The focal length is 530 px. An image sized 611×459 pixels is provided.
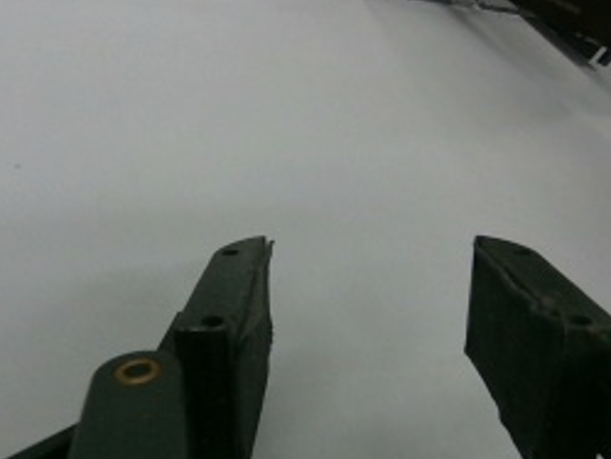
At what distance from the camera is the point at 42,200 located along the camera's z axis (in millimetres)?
135

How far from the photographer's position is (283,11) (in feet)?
0.775

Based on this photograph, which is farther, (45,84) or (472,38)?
(472,38)

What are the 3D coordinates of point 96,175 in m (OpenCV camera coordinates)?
(-0.056, -0.014, 0.145)

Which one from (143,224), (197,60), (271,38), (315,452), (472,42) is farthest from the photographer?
(472,42)

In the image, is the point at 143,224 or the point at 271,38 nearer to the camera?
the point at 143,224

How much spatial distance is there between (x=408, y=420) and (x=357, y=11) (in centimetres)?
20.2

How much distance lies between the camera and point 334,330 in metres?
0.136

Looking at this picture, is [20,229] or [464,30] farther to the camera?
[464,30]

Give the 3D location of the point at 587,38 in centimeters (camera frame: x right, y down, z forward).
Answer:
(15.4, -10.5, 28.5)

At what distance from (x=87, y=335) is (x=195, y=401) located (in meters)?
0.055

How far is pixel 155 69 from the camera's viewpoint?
0.182 meters

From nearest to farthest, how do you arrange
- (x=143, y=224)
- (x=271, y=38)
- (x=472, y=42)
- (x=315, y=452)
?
(x=315, y=452) → (x=143, y=224) → (x=271, y=38) → (x=472, y=42)

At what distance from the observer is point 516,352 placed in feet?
0.262

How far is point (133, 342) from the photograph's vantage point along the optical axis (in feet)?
0.386

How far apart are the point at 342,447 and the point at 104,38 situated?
6.01 inches

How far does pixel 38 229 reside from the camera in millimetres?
129

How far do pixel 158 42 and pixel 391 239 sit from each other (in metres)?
0.109

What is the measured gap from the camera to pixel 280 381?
0.399 ft

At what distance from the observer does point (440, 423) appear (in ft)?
0.415

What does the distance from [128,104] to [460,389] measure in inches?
5.01

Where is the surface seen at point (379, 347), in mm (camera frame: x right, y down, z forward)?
(19, 30, 136)

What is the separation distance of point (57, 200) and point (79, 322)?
0.036 m
